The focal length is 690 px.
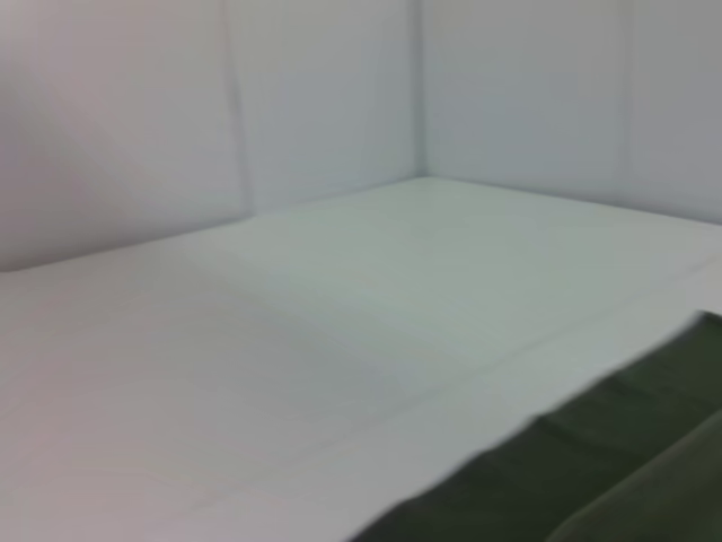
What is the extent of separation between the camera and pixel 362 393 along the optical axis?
1.716ft

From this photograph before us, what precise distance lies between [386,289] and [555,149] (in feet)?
1.662

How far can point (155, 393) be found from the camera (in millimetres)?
544

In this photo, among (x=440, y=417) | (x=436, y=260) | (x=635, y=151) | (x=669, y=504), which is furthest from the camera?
(x=635, y=151)

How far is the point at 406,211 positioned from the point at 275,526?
71.0 cm

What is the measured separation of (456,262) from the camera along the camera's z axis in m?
0.803

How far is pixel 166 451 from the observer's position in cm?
46.7

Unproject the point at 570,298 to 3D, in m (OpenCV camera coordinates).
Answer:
(0.212, 0.023, 0.676)

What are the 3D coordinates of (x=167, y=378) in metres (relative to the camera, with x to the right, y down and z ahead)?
(-0.153, 0.085, 0.566)

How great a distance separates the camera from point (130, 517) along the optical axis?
40.4 centimetres

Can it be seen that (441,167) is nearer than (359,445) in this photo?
No

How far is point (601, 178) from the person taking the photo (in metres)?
1.038

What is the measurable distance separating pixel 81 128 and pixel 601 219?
0.689 metres

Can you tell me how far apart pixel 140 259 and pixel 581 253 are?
21.49 inches

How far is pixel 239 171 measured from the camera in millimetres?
1022

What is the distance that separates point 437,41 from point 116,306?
763mm

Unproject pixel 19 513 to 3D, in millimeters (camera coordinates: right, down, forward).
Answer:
(-199, 142, 414)

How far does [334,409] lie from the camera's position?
19.83 inches

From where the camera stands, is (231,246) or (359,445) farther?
(231,246)

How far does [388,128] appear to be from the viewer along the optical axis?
1190 millimetres

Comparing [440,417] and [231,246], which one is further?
[231,246]

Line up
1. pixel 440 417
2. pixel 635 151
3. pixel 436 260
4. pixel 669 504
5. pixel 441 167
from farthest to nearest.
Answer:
1. pixel 441 167
2. pixel 635 151
3. pixel 436 260
4. pixel 440 417
5. pixel 669 504

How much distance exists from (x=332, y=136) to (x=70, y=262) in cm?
45.1
